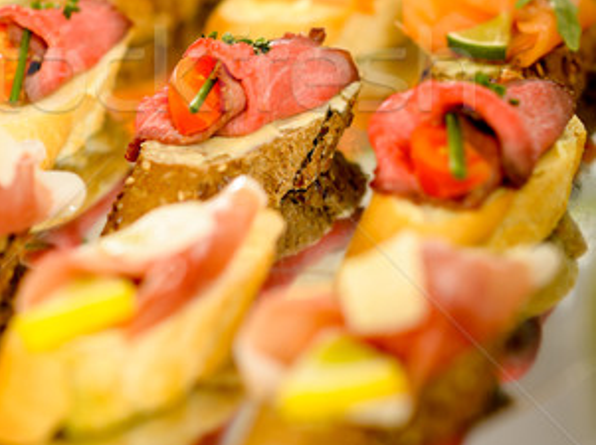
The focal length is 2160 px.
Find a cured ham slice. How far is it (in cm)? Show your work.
Position in the image: (426, 341)
Edges: (236, 345), (553, 273)
Size in the image = sqrt((553 - 236)**2 + (345 - 273)**2) = 325 px
True size ~ 6.2 cm
Depth = focal length * true size / size in the image = 2160 * 6.2 / 325 = 41.2 cm
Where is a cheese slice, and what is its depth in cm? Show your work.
Position in the image: (385, 287)
Edges: (355, 333), (416, 236)
Size in the image = sqrt((416 - 355)**2 + (333 - 236)**2) = 115 px
True size ~ 2.2 cm
Depth = focal length * true size / size in the image = 2160 * 2.2 / 115 = 41.3 cm
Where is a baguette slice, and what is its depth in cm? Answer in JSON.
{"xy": [123, 360], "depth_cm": 41.6}
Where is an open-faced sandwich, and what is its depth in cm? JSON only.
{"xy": [375, 360], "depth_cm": 40.2}
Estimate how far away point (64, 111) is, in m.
0.537
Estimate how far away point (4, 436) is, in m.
0.418
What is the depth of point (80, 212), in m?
0.504
